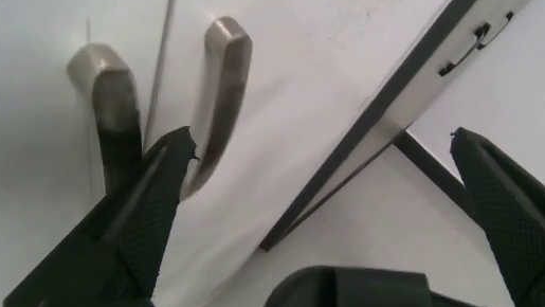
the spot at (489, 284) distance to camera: 39.0 in
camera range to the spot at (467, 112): 41.7 in
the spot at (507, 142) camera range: 40.2 in
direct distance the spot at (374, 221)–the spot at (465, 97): 19.5 in
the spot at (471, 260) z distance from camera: 41.6 in
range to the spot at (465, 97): 41.1 in
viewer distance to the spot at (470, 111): 41.4 in
